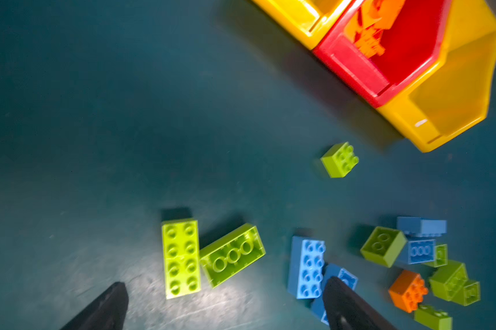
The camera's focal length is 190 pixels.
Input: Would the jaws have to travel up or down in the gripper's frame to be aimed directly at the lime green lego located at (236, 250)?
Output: down
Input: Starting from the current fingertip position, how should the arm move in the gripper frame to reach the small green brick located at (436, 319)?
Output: 0.333m to the right, 0.234m down, 0.106m forward
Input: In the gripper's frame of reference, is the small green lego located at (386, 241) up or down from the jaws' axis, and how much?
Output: 0.113m down
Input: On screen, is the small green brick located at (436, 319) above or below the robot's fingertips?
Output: below
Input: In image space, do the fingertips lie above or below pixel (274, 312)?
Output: above
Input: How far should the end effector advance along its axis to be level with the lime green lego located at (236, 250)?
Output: 0.082m
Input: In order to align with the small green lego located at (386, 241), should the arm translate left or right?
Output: right
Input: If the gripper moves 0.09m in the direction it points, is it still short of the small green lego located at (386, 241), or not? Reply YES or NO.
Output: YES
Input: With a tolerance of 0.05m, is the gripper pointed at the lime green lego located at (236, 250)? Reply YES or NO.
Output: NO
